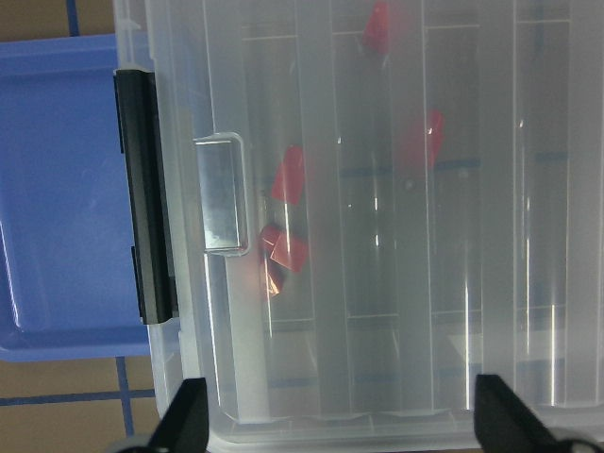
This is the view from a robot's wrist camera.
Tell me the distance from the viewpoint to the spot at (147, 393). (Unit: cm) around 49.8 cm
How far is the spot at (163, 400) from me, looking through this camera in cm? around 30.7 cm
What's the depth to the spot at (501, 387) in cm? around 13.0 cm
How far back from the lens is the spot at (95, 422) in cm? around 50.5 cm
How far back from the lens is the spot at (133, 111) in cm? around 28.2 cm
